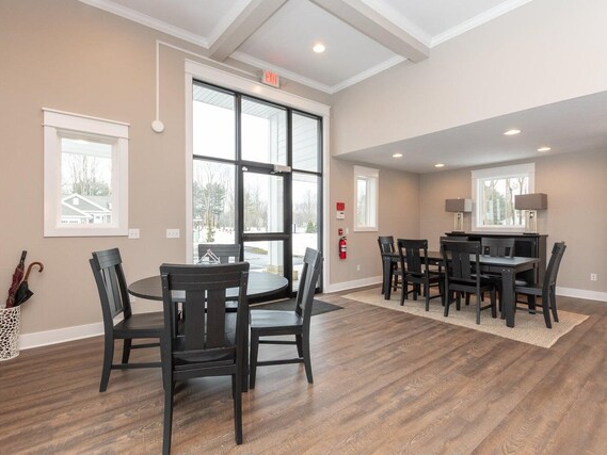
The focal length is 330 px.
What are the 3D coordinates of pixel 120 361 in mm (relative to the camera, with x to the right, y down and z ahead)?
(-1623, 1189, 2892)

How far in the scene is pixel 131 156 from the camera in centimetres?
375

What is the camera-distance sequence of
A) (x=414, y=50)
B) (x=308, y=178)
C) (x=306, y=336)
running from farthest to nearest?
(x=308, y=178), (x=414, y=50), (x=306, y=336)

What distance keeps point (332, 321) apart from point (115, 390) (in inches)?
95.9

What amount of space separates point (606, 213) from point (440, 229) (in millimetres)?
2814

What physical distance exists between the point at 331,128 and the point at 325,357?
13.7 feet

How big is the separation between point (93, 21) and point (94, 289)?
2898 millimetres

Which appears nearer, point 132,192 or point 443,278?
point 132,192

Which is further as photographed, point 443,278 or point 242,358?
point 443,278

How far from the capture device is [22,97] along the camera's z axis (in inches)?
125

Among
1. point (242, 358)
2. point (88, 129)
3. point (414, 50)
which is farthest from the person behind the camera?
point (414, 50)

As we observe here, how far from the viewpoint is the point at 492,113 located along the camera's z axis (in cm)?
380

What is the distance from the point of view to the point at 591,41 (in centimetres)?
314

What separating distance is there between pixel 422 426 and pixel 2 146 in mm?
4183

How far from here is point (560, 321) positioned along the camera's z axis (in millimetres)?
3990

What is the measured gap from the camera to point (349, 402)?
7.26ft

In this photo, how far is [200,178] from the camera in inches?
173

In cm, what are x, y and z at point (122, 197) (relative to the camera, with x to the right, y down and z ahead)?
(-204, -34, 368)

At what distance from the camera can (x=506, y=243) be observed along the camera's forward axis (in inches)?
192

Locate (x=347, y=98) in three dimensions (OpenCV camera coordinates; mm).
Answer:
(756, -2228, 5635)

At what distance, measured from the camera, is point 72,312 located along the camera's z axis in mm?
3418

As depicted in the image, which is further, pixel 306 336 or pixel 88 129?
pixel 88 129

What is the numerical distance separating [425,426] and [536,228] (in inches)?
212
